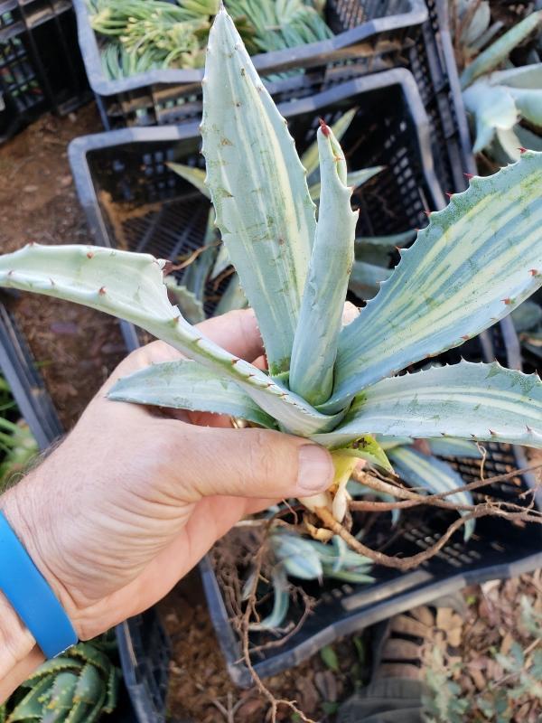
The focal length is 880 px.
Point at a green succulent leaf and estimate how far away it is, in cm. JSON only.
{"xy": [256, 189], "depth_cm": 44.9}
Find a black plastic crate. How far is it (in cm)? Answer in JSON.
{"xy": [182, 212], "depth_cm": 78.7}
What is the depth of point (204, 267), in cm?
71.9
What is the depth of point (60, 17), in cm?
79.3
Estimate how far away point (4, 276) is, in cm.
35.8
